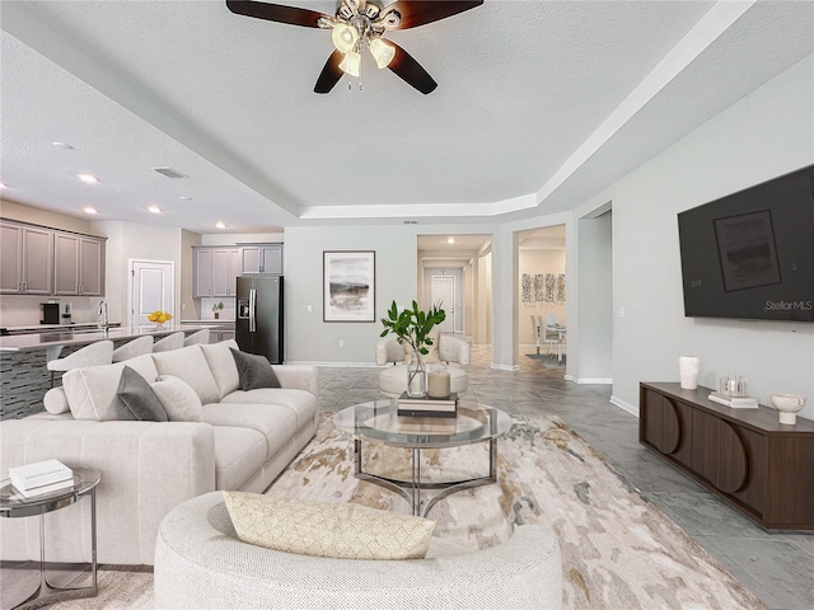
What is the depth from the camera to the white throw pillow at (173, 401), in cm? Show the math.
Edges: (165, 375), (191, 422)
True size across the view ≈ 28.4 cm
Size in the image = √((191 − 165)² + (422 − 375)²) = 54 px
Focal length ≈ 430 px
Depth = focal length × true size ÷ size in the image = 430 × 28.4 ÷ 54 = 226.1 cm
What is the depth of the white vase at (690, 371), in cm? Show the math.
Edges: (689, 356), (689, 390)
True size across the view ≈ 25.7 cm
Size in the image = 390 − 356 = 34 px
Depth = focal length × true size ÷ size in the image = 430 × 25.7 ÷ 34 = 325.0 cm
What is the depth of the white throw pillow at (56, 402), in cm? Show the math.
Edges: (52, 387), (61, 415)
True size across the view ≈ 13.7 cm
Size in the image = √((61 − 52)² + (415 − 387)²) = 29 px
Depth = focal length × true size ÷ size in the image = 430 × 13.7 ÷ 29 = 203.1 cm
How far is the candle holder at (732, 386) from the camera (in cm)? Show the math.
Edges: (717, 387), (747, 387)
True size across the view ≈ 19.3 cm
Size in the image = 747 − 717 = 30 px
Depth = focal length × true size ÷ size in the image = 430 × 19.3 ÷ 30 = 276.6 cm
